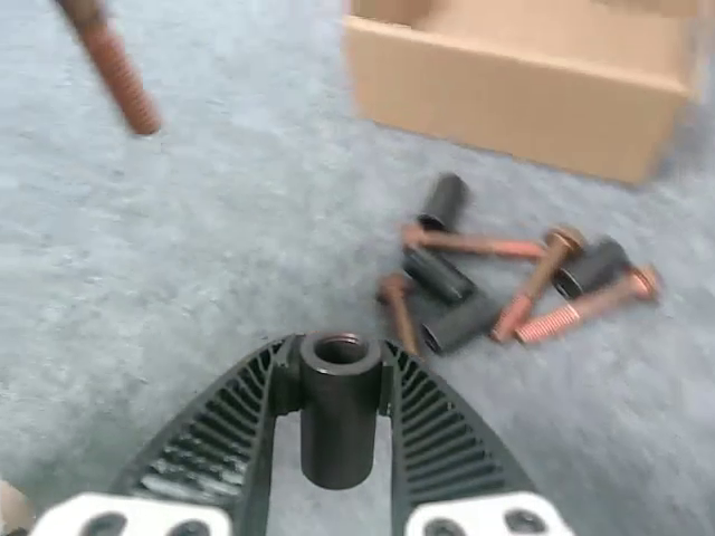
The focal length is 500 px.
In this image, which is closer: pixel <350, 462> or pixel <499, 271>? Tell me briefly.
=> Between pixel <350, 462> and pixel <499, 271>, the one closer to the camera is pixel <350, 462>.
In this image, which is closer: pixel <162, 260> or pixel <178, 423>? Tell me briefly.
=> Between pixel <162, 260> and pixel <178, 423>, the one closer to the camera is pixel <178, 423>.
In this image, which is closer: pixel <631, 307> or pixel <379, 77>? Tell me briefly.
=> Between pixel <631, 307> and pixel <379, 77>, the one closer to the camera is pixel <631, 307>.
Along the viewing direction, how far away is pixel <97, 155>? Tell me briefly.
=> In this image, the depth of pixel <97, 155> is roughly 34.7cm.
